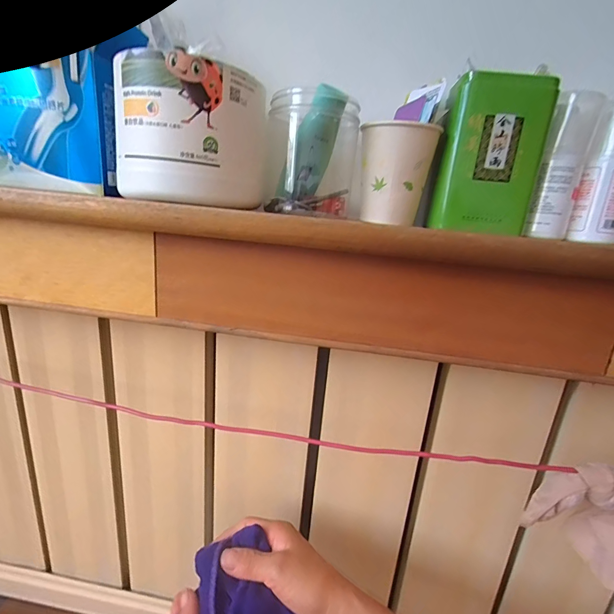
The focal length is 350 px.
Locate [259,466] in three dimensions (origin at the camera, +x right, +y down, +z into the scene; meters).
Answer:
(-0.056, 0.186, 0.403)

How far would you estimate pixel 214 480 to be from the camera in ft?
1.366

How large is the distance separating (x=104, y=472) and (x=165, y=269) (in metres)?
0.307

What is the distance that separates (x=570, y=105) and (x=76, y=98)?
0.435 m

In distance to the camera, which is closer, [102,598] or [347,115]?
[347,115]

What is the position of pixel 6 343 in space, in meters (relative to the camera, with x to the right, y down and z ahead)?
(-0.346, 0.043, 0.399)

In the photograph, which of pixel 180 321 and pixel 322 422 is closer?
pixel 180 321

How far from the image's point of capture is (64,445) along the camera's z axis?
432mm

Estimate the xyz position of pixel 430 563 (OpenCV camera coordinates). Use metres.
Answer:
(0.148, 0.308, 0.414)

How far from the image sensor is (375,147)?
1.007ft

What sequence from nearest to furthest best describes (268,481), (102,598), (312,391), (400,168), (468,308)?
(468,308) → (400,168) → (312,391) → (268,481) → (102,598)

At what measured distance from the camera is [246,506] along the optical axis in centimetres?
41.0

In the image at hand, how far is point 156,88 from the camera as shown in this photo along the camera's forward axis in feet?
0.808

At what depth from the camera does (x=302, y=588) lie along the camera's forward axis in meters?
0.296

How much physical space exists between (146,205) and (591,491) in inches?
16.20

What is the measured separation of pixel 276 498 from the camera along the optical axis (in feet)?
1.333

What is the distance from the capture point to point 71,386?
40.5 cm

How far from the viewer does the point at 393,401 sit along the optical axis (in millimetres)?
358

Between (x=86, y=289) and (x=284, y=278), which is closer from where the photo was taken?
(x=284, y=278)

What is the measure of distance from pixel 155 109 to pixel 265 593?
0.409m

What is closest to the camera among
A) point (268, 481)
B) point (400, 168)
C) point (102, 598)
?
point (400, 168)

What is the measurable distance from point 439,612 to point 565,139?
0.551 meters

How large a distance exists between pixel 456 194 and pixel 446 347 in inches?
5.40
